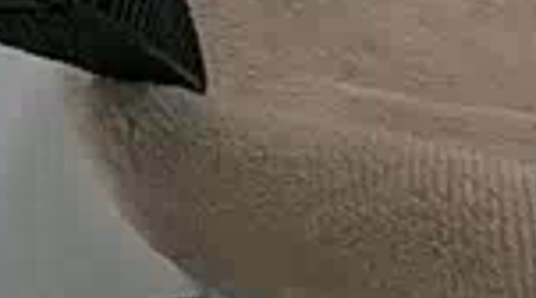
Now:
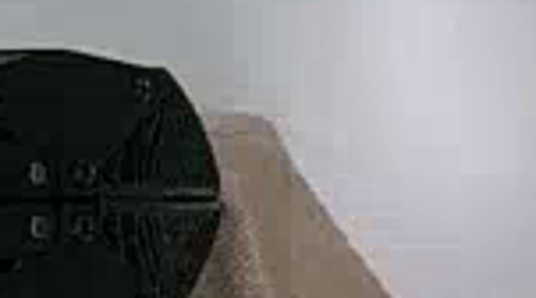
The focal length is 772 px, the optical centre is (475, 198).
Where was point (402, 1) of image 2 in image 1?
out of view
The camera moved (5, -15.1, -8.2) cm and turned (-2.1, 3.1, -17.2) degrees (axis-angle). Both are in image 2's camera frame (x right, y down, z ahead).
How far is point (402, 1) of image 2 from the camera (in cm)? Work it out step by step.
Same point in image 1: out of view, so can't triangulate
Depth ≈ 45.2 cm
